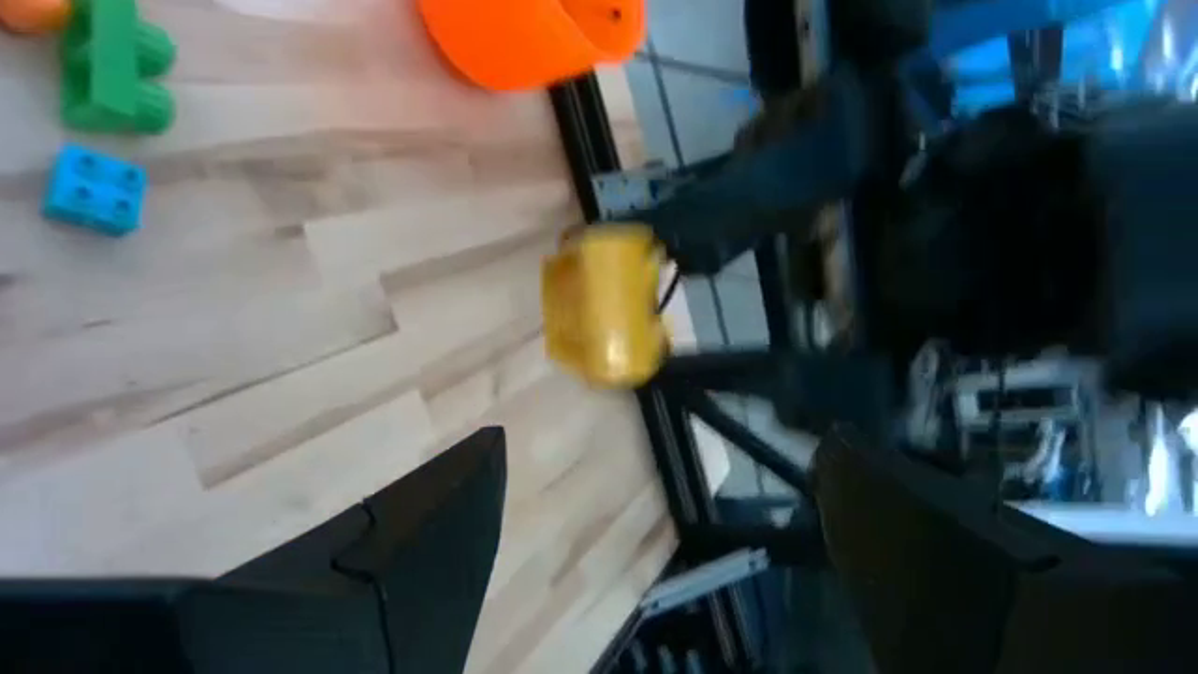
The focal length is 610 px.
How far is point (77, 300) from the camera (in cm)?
29.0
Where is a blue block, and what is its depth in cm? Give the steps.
Position in the image: (94, 188)
Edge pixels: (86, 227), (107, 155)
Apparent size = √((107 − 86)² + (227 − 155)²) = 75 px
Physical size ≈ 3.6 cm
Depth = focal length × physical size ÷ apparent size = 610 × 3.6 ÷ 75 = 29.3 cm
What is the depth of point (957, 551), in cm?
6.8
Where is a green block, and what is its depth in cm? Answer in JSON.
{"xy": [115, 68], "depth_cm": 28.8}
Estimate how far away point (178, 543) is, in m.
0.311
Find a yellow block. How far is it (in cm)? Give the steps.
Position in the image: (603, 306)
Edge pixels: (601, 225), (608, 388)
Apparent size = √((608 − 601)² + (388 − 225)²) = 163 px
Physical size ≈ 4.2 cm
Depth = focal length × physical size ÷ apparent size = 610 × 4.2 ÷ 163 = 15.7 cm
